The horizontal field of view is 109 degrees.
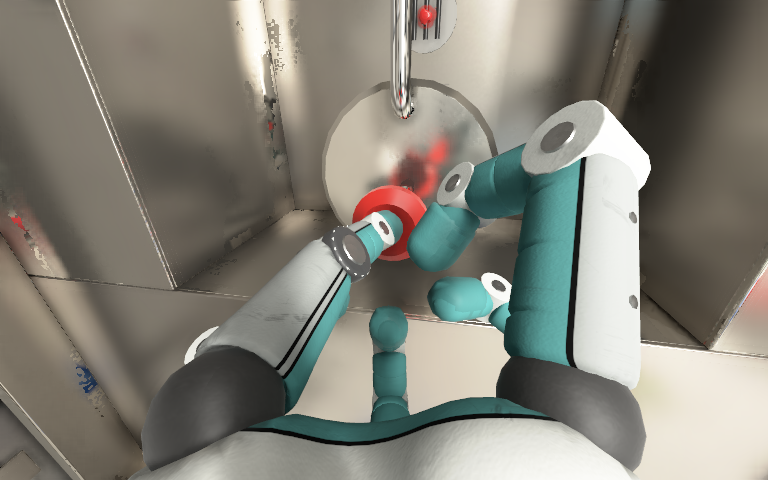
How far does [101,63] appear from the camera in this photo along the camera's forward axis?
0.630ft

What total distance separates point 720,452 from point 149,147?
1.704 ft

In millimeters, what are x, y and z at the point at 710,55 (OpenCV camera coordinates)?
(231, -131, 196)

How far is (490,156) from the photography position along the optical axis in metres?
0.196

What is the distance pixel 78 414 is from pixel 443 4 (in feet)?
2.151

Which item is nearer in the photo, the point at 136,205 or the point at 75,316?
the point at 136,205

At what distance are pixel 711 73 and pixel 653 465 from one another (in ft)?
1.029

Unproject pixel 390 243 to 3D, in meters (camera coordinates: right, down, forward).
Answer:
(0.003, 0.001, 0.115)

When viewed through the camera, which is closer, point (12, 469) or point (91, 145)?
point (91, 145)

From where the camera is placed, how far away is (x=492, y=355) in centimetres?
22.0

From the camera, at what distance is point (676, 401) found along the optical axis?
0.676ft

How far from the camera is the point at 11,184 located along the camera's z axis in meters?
0.239

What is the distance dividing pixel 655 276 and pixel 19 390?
618mm

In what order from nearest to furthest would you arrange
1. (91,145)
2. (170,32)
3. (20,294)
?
1. (91,145)
2. (170,32)
3. (20,294)

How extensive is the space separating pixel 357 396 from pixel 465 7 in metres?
0.441

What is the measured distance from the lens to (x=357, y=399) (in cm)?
27.4

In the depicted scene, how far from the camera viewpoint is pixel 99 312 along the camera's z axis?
0.293 meters

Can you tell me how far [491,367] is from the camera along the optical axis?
0.739ft

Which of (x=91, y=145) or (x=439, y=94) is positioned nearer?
(x=439, y=94)

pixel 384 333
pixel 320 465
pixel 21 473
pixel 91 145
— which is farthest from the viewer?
pixel 21 473

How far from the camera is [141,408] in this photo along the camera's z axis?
364mm

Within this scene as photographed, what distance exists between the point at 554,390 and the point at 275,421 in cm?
3.9

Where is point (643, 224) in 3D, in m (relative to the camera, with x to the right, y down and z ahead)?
(0.233, -0.014, 0.249)
